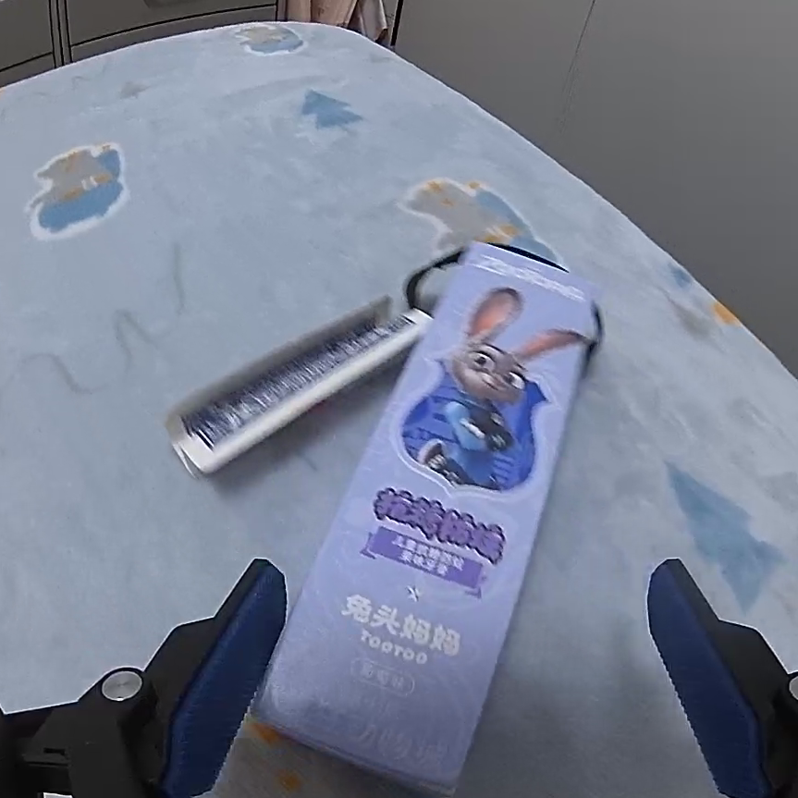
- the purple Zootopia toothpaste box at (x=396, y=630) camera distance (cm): 11.0
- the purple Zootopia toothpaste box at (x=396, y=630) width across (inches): 1.7
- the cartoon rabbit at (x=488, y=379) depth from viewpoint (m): 0.145
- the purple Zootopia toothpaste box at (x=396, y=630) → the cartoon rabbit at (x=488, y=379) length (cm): 6.7
